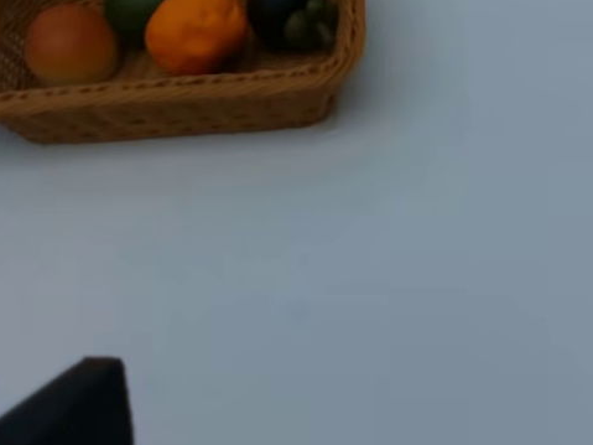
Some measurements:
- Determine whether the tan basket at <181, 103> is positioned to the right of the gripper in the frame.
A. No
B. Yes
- A.
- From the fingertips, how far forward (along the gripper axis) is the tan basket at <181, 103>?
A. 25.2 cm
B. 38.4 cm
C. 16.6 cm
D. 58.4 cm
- B.
